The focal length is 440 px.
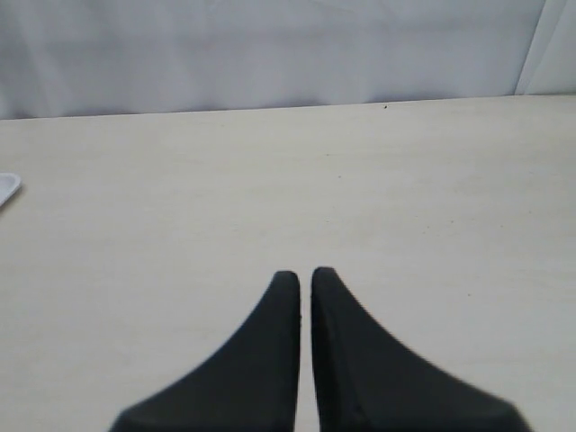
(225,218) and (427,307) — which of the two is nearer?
(427,307)

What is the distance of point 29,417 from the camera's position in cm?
29.7

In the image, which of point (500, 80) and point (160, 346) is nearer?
point (160, 346)

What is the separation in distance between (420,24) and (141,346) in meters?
0.56

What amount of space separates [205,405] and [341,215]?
1.336 feet

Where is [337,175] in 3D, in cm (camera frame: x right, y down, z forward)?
(6.0, -2.7, 53.0)

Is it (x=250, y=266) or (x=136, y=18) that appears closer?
(x=250, y=266)

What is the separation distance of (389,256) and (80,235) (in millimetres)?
311

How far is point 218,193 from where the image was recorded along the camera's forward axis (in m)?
0.51

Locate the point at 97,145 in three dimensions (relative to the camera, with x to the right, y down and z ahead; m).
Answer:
(-0.268, -0.075, 0.633)

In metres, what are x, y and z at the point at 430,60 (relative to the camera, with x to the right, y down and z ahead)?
(0.216, -0.208, 0.674)

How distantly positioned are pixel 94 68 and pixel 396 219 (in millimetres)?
520

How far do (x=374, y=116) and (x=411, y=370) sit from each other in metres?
0.62

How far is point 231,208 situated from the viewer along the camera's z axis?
1.591ft

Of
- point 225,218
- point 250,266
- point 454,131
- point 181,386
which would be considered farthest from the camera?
point 454,131

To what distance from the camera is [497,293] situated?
36.2 centimetres

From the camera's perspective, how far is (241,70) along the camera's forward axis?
687 millimetres

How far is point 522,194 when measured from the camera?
474 millimetres

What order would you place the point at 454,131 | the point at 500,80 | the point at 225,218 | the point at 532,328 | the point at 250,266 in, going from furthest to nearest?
the point at 500,80 → the point at 454,131 → the point at 225,218 → the point at 250,266 → the point at 532,328

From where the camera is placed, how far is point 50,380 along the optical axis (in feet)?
1.05

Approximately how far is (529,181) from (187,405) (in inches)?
20.44

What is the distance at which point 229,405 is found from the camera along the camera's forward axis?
0.202 feet

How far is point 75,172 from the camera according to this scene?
0.57 m
